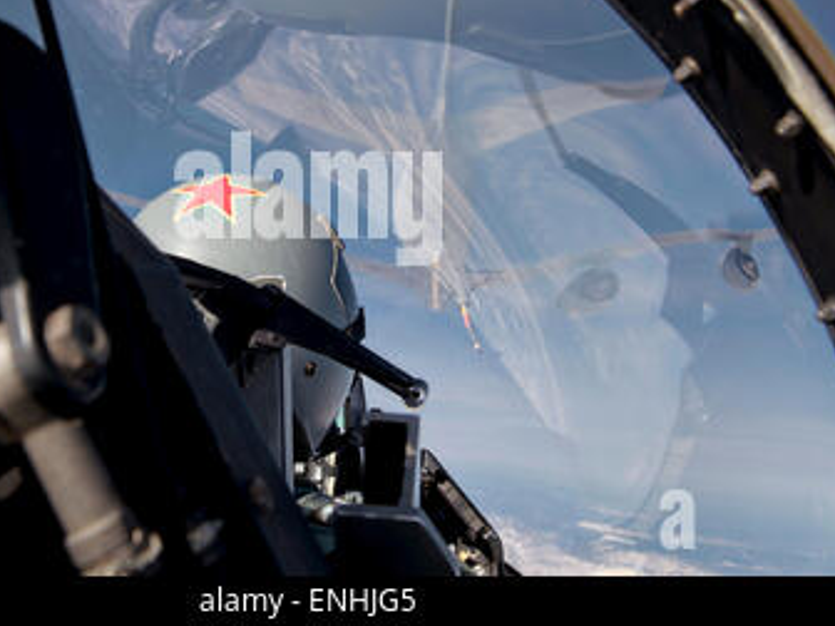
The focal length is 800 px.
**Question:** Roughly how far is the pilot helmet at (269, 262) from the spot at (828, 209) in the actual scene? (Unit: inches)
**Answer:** 20.8

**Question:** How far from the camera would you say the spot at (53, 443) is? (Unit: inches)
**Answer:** 11.4

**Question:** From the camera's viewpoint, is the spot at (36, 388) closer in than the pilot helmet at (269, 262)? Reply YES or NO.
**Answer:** YES

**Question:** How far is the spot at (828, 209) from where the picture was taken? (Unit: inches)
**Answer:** 15.8

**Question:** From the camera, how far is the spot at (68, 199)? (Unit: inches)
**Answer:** 12.0

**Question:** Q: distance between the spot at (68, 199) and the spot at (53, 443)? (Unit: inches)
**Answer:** 3.5

